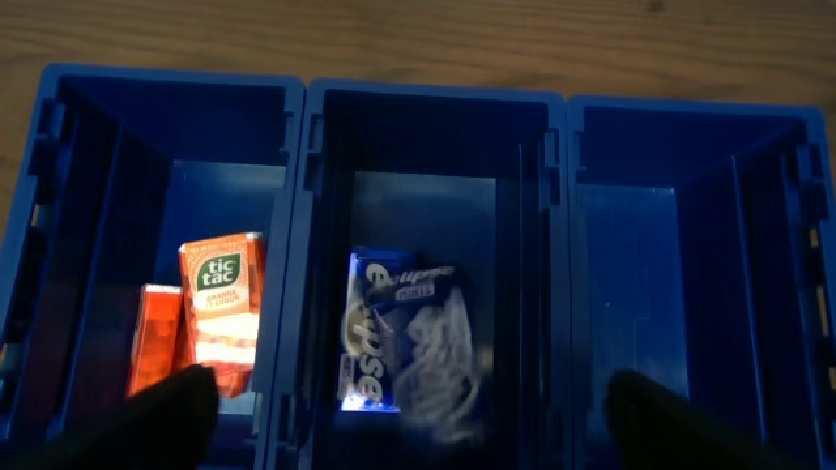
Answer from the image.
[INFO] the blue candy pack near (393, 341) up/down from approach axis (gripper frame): down 0.062 metres
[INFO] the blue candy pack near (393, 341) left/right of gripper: left
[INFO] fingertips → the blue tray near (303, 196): 0.082 metres
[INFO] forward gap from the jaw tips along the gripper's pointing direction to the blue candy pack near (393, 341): 0.079 metres
